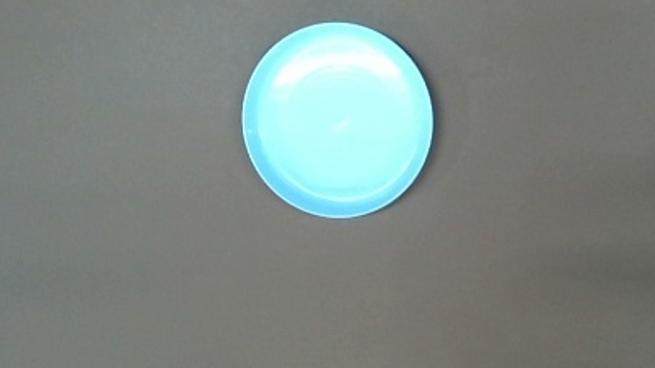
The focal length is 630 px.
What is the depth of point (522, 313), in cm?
63.2
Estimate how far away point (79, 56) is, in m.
0.638
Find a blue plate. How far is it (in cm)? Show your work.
Position in the image: (338, 111)
Opposite edges: (338, 23), (338, 217)
Apparent size = 217 - 23 = 194 px
Physical size ≈ 18.5 cm
Depth = focal length · physical size / apparent size = 630 · 18.5 / 194 = 60.1 cm
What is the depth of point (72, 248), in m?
0.671
